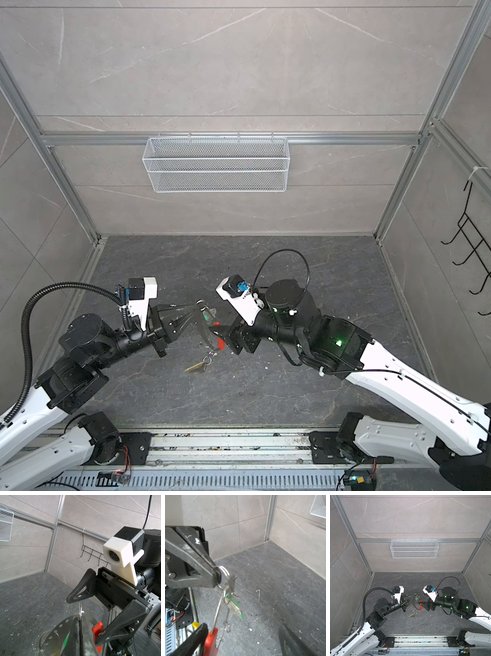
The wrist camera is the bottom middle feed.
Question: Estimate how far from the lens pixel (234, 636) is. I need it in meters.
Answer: 0.368 m

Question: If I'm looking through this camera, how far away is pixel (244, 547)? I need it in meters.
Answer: 0.827 m

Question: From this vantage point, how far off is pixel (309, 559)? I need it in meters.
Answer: 0.609 m

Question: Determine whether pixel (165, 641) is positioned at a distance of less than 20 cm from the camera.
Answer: no

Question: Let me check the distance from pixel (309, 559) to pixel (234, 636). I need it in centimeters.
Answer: 62.3 cm

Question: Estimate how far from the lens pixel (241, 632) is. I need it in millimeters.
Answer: 378 mm

